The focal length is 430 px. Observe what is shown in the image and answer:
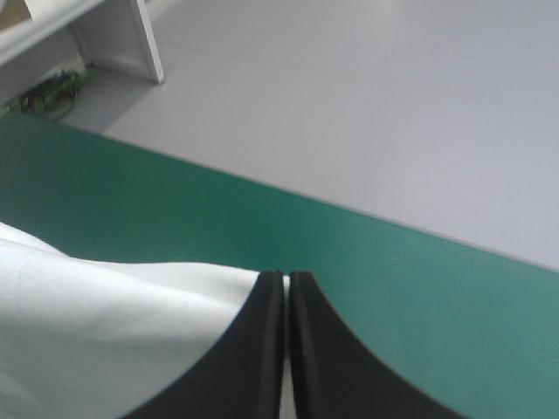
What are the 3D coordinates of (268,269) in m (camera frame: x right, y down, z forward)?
(-0.013, 0.106, 0.569)

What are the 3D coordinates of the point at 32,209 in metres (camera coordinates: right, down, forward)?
(-0.379, 0.031, 0.673)

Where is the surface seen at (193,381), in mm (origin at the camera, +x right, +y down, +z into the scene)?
(-14, 31, 69)

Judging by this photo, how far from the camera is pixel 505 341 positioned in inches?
19.12

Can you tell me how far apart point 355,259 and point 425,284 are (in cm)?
9.0

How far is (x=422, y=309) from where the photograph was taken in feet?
1.702

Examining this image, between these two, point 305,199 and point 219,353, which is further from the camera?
point 305,199

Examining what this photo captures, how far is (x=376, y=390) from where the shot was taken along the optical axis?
0.216 feet

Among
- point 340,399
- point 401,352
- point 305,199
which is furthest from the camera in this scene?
point 305,199

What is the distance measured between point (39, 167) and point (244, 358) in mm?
781

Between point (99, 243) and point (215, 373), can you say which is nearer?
point (215, 373)

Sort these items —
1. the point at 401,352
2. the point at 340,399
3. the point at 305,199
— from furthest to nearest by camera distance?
the point at 305,199 > the point at 401,352 > the point at 340,399

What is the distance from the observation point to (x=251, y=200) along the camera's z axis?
0.660 m

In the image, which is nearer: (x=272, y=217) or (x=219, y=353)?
(x=219, y=353)

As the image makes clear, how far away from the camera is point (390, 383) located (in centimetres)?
6.9

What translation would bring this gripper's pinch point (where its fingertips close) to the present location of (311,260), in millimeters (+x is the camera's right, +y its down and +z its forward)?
(43, 63, 453)

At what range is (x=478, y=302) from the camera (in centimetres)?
52.1

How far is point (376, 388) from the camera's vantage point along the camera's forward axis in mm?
67

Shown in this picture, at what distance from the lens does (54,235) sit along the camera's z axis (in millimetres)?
632

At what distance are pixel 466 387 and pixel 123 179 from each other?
563mm

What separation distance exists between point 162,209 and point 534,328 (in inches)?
20.08

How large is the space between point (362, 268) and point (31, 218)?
495 millimetres

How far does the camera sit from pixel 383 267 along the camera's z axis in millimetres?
562

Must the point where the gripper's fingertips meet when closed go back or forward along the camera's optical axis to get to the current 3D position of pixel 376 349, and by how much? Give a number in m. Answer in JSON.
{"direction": "forward", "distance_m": 0.365}

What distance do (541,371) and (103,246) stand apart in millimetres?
558

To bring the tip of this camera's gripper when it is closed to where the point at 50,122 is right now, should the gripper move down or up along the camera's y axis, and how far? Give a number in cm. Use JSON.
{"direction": "up", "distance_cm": 16.0}

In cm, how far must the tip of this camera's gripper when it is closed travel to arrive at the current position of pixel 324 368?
5.0
